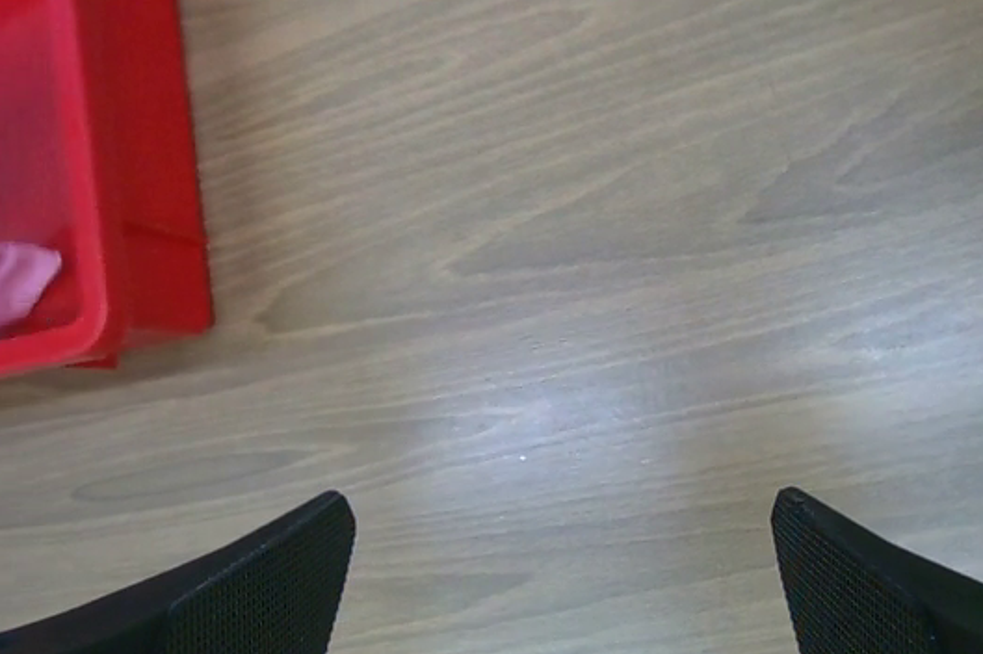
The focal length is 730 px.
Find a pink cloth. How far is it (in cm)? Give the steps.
Position in the image: (21, 268)
Edges: (24, 244), (24, 316)
Apparent size = 316 - 244 = 72 px
True size ≈ 4.0 cm
Depth = focal length * true size / apparent size = 730 * 4.0 / 72 = 40.6 cm
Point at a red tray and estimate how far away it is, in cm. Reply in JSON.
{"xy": [91, 160], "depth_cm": 29.3}
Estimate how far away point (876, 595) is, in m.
0.097
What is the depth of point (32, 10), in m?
0.397
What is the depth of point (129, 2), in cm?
33.4
